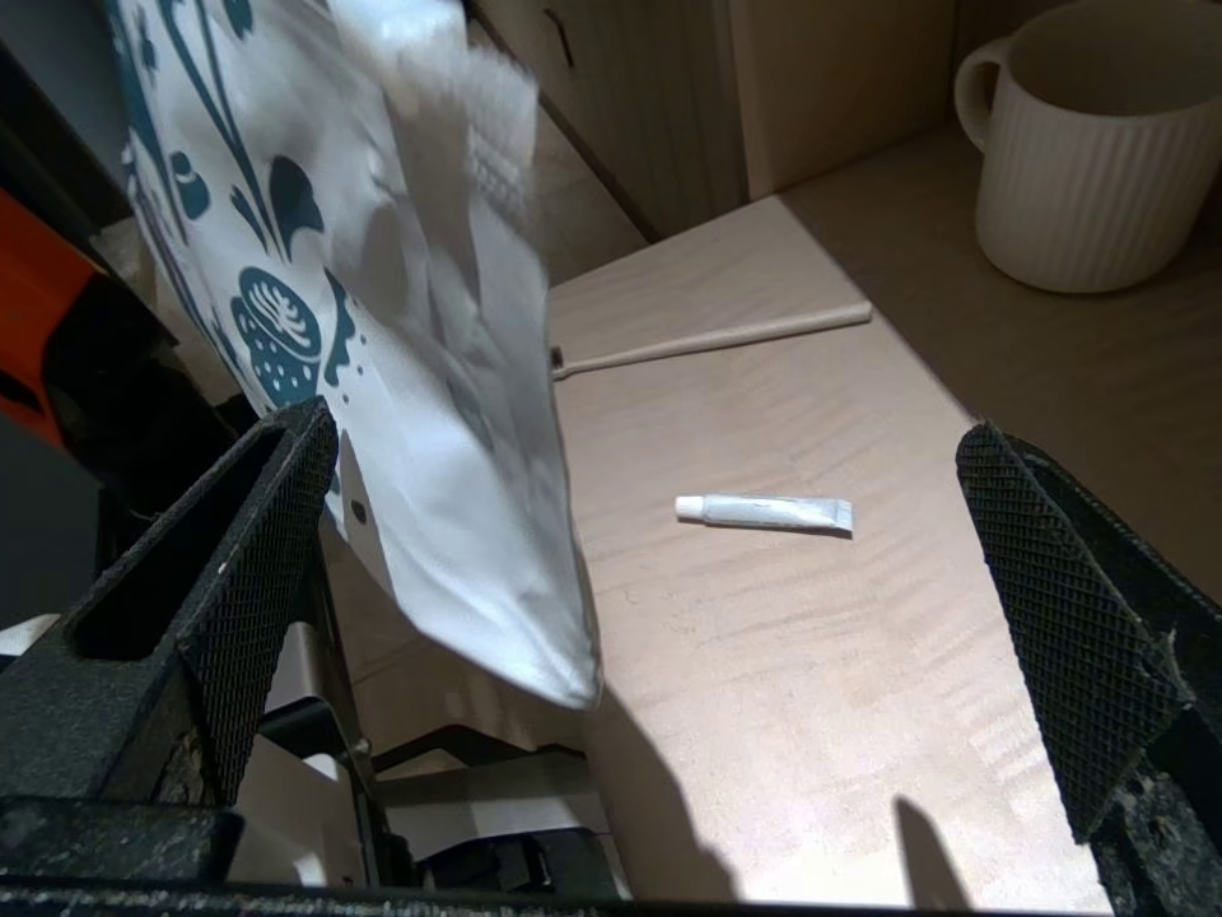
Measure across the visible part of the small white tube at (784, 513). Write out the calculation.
Actual span ≈ 7.7 cm
Edges: (673, 504), (852, 519)
Apparent span = √((852 - 673)² + (519 - 504)²) = 180 px
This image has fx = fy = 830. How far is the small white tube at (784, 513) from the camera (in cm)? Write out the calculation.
Distance from the camera = focal length × actual span / apparent span = 830 × 7.7 / 180 = 35.5 cm
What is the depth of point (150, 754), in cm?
7.1
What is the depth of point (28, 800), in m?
0.062
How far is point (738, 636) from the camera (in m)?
0.338
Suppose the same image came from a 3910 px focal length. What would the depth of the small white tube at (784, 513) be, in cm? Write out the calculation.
Distance from the camera = focal length × actual span / apparent span = 3910 × 7.7 / 180 = 167.3 cm
